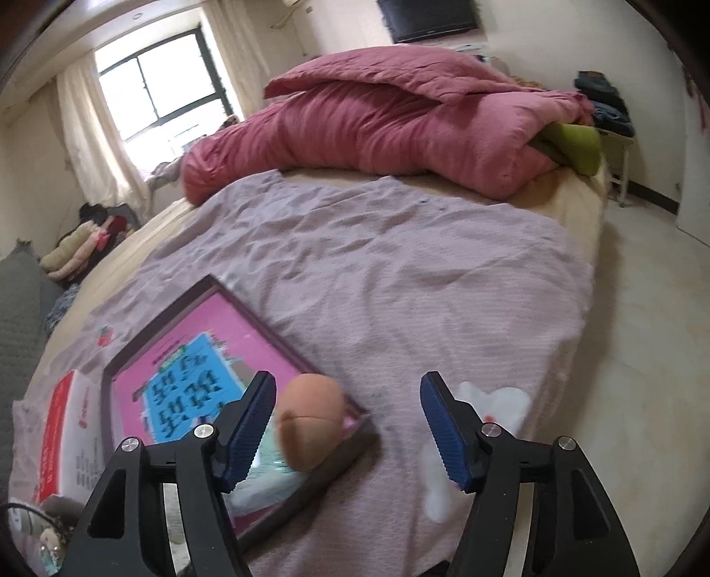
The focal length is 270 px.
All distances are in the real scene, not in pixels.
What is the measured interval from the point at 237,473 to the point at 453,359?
0.160m

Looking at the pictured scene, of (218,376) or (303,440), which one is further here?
(218,376)

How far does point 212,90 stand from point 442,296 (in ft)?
13.189

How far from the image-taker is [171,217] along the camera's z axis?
104.4cm

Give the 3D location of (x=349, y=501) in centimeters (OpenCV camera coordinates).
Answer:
(0.0, 11.8, 13.2)

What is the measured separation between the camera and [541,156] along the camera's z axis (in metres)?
0.352

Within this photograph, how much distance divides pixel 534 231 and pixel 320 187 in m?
0.429

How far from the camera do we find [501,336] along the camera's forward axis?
18.5cm

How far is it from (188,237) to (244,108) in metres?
2.583

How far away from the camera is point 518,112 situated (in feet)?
0.826

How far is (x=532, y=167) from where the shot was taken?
1.090 ft

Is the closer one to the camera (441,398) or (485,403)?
(441,398)

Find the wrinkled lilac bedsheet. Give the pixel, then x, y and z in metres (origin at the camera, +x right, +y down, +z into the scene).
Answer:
(400, 249), at (0.052, -0.057, 0.281)

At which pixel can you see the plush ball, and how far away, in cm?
[311,417], 12.5 cm

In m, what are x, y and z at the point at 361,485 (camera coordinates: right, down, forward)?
(0.007, 0.110, 0.139)

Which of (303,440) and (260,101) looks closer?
(303,440)

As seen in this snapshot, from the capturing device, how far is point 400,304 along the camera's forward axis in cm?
23.3

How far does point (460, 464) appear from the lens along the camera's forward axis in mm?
65

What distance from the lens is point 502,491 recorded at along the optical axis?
0.156 ft
